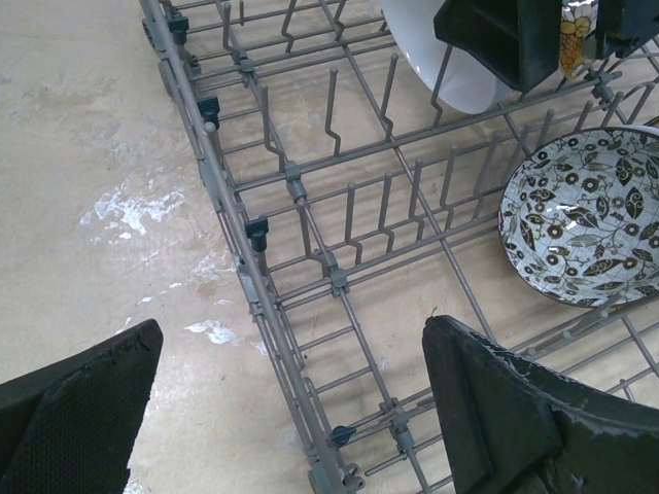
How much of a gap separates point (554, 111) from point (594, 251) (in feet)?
0.543

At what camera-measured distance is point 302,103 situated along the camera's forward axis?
393mm

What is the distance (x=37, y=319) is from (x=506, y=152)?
403 millimetres

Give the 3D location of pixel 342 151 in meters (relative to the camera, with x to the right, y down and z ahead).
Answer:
(0.011, -0.082, 0.384)

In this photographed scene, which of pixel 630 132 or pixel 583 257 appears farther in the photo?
pixel 583 257

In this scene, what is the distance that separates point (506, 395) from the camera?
0.088 m

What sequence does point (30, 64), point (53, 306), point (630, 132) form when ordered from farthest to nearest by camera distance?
point (30, 64), point (53, 306), point (630, 132)

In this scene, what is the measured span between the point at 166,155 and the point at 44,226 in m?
0.105

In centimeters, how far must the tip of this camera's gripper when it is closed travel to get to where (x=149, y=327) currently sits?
4.7

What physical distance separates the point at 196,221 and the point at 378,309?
0.158 meters

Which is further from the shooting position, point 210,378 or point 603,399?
point 210,378

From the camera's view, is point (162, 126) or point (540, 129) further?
point (540, 129)

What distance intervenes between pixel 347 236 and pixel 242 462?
0.183m

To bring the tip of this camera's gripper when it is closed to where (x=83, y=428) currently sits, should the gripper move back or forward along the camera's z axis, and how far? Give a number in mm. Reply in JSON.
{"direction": "back", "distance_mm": 53}

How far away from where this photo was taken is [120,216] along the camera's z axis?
33.7cm

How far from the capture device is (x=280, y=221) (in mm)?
354

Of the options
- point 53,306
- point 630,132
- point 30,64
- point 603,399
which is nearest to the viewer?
point 603,399

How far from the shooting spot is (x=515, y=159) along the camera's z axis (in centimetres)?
39.0

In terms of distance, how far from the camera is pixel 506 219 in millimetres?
319

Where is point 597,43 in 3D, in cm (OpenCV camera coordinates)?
(10.6, -8.0, 17.6)

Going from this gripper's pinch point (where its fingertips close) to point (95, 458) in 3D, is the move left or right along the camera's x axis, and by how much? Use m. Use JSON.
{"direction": "left", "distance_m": 0.044}

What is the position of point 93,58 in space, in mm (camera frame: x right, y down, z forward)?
(-203, -162, 374)

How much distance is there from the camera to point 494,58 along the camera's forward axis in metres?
0.207

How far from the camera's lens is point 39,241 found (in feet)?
1.055

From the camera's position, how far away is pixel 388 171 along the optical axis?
383 mm

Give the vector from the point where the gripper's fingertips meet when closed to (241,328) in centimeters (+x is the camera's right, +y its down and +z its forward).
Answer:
(-5.5, 3.4, 17.8)

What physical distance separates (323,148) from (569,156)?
0.189 meters
